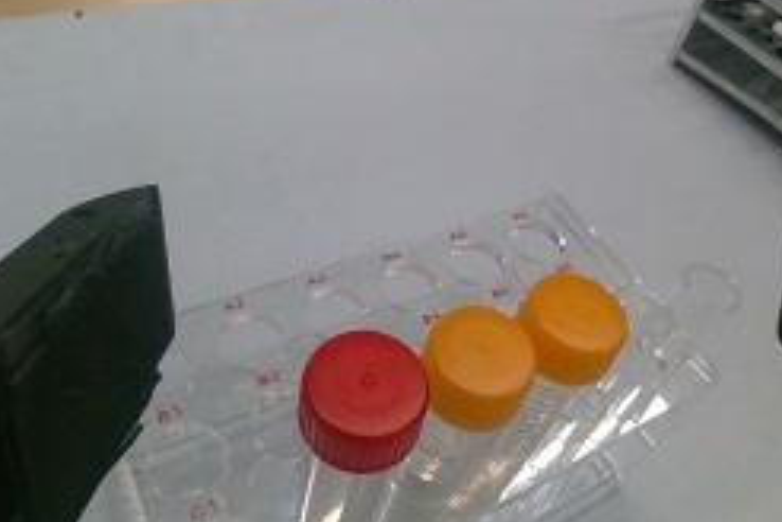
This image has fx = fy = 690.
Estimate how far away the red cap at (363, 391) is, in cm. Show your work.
Physical span ≈ 2.2 cm
Edge pixels: (363, 332), (363, 472)
Span in the image = 472 − 332 = 140 px
Depth = focal length × physical span / span in the image = 690 × 2.2 / 140 = 10.8 cm
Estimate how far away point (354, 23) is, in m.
0.424
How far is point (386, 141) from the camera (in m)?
0.352
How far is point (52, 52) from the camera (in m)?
0.356
